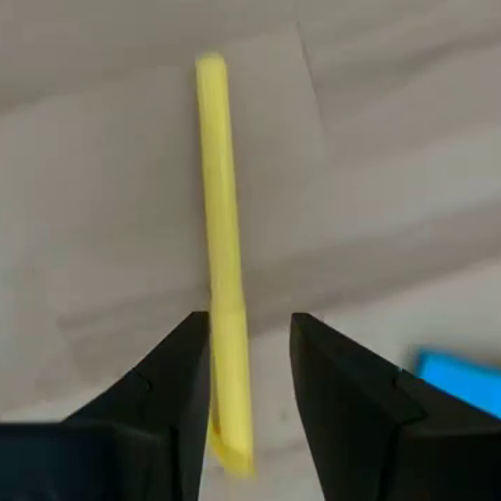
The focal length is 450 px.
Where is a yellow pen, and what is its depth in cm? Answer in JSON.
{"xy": [231, 436], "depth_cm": 15.0}
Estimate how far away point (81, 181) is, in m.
0.139
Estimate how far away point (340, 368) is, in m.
0.075
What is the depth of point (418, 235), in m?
0.151
